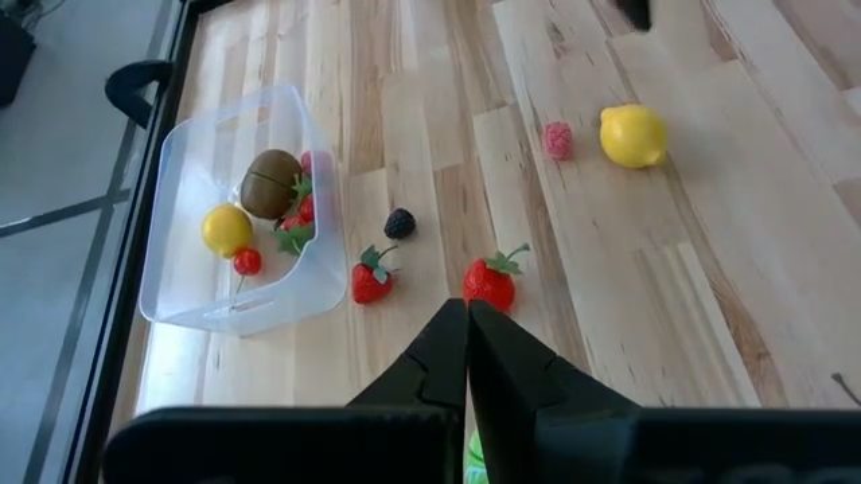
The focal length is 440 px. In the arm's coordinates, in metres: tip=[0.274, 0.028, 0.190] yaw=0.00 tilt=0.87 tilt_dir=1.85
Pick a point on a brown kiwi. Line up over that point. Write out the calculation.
Brown kiwi: at (269, 182)
Spot straight below the gripper: (547, 412)
Offset right in the picture ~ -0.213 m
Offset up in the picture ~ 0.194 m
Picture right, in the arm's axes = (cos(yaw), sin(yaw)) = (cos(0.00), sin(0.00)) = (1.000, 0.000)
Picture up, in the arm's axes = (-sin(yaw), cos(yaw)) = (0.000, 1.000)
Move = offset right * picture right + offset up * picture up = -0.213 * (1.000, 0.000) + 0.194 * (0.000, 1.000) = (-0.213, 0.194) m
Target = tip + move = (0.274, 0.028) + (-0.213, 0.194) = (0.061, 0.222) m
Distance to move = sqrt((-0.213)**2 + 0.194**2) = 0.288 m
Lined up to begin with (within 0.02 m)? 0.288 >= 0.02, so no
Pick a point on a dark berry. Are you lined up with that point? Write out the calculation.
Dark berry: at (401, 223)
Spot straight below the gripper: (547, 412)
Offset right in the picture ~ -0.096 m
Offset up in the picture ~ 0.144 m
Picture right, in the arm's axes = (cos(yaw), sin(yaw)) = (cos(0.00), sin(0.00)) = (1.000, 0.000)
Picture up, in the arm's axes = (-sin(yaw), cos(yaw)) = (0.000, 1.000)
Move = offset right * picture right + offset up * picture up = -0.096 * (1.000, 0.000) + 0.144 * (0.000, 1.000) = (-0.096, 0.144) m
Target = tip + move = (0.274, 0.028) + (-0.096, 0.144) = (0.178, 0.172) m
Distance to move = sqrt((-0.096)**2 + 0.144**2) = 0.173 m
Lined up (within 0.02 m)? 0.173 >= 0.02, so no
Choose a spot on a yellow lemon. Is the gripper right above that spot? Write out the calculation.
Yellow lemon: at (226, 230)
Spot straight below the gripper: (547, 412)
Offset right in the picture ~ -0.254 m
Offset up in the picture ~ 0.155 m
Picture right, in the arm's axes = (cos(yaw), sin(yaw)) = (cos(0.00), sin(0.00)) = (1.000, 0.000)
Picture up, in the arm's axes = (-sin(yaw), cos(yaw)) = (0.000, 1.000)
Move = offset right * picture right + offset up * picture up = -0.254 * (1.000, 0.000) + 0.155 * (0.000, 1.000) = (-0.254, 0.155) m
Target = tip + move = (0.274, 0.028) + (-0.254, 0.155) = (0.020, 0.183) m
Distance to move = sqrt((-0.254)**2 + 0.155**2) = 0.298 m
Lined up (within 0.02 m)? 0.298 >= 0.02, so no
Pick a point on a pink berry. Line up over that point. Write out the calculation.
Pink berry: at (557, 139)
Spot straight below the gripper: (547, 412)
Offset right in the picture ~ 0.032 m
Offset up in the picture ~ 0.199 m
Picture right, in the arm's axes = (cos(yaw), sin(yaw)) = (cos(0.00), sin(0.00)) = (1.000, 0.000)
Picture up, in the arm's axes = (-sin(yaw), cos(yaw)) = (0.000, 1.000)
Move = offset right * picture right + offset up * picture up = 0.032 * (1.000, 0.000) + 0.199 * (0.000, 1.000) = (0.032, 0.199) m
Target = tip + move = (0.274, 0.028) + (0.032, 0.199) = (0.306, 0.227) m
Distance to move = sqrt(0.032**2 + 0.199**2) = 0.202 m
Lined up to begin with (within 0.02 m)? 0.202 >= 0.02, so no
